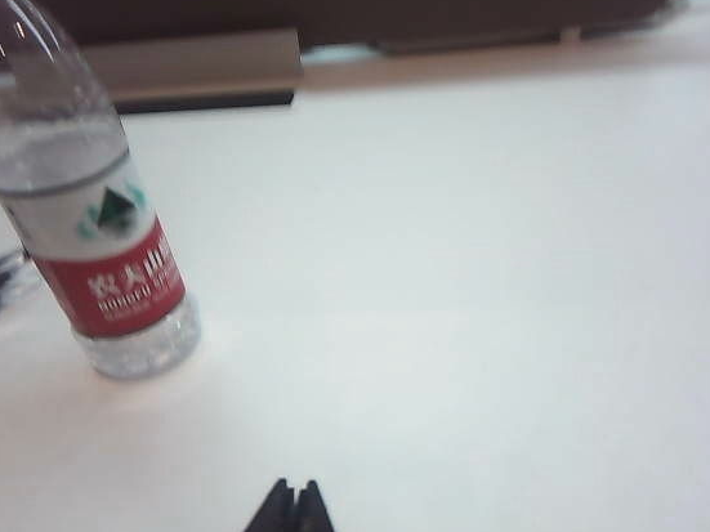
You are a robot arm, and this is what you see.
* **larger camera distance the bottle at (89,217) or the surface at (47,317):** The surface at (47,317).
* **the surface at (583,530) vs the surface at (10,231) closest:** The surface at (583,530).
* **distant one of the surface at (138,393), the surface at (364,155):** The surface at (364,155).
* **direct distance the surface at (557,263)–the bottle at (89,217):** 275mm.
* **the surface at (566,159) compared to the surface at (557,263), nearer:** The surface at (557,263).
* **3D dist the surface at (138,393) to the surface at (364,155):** 299mm.
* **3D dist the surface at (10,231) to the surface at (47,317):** 139mm.
